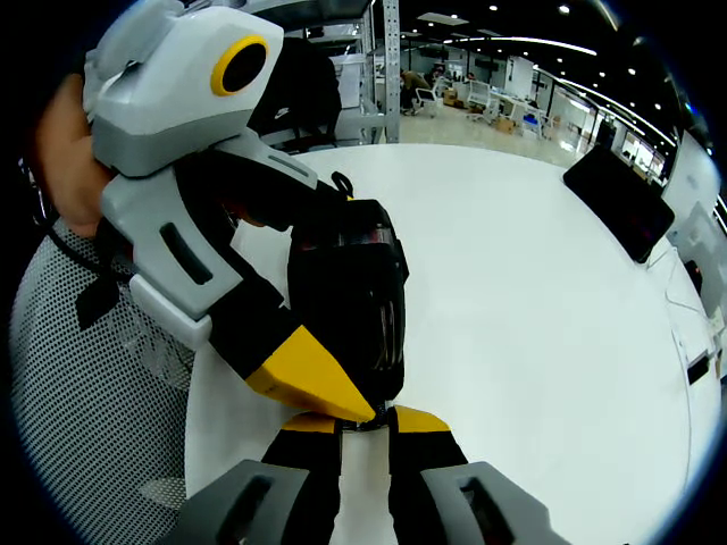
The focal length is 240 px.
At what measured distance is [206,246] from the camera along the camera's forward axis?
0.235 ft

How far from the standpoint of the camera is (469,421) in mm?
119

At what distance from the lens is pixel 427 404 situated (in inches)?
5.07

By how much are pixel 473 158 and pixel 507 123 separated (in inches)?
150.03

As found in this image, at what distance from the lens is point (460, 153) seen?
344 mm

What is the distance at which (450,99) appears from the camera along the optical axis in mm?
3076

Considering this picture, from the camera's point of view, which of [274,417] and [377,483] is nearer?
[377,483]

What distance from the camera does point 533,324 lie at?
154mm

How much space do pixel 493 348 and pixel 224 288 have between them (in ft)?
0.528

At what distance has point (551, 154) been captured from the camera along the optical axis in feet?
7.482

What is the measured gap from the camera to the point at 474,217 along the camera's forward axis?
0.754 ft

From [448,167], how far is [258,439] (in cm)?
37.9

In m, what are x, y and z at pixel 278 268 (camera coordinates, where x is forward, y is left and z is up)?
(0.203, 0.077, 0.018)

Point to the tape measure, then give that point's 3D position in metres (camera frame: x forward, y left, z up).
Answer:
(347, 290), at (0.081, 0.006, -0.001)

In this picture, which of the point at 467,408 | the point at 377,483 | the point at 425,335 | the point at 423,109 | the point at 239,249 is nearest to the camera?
the point at 377,483

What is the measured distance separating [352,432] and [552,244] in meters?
0.267

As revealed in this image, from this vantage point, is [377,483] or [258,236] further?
[258,236]

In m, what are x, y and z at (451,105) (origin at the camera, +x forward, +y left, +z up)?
(3.154, -1.527, 3.261)
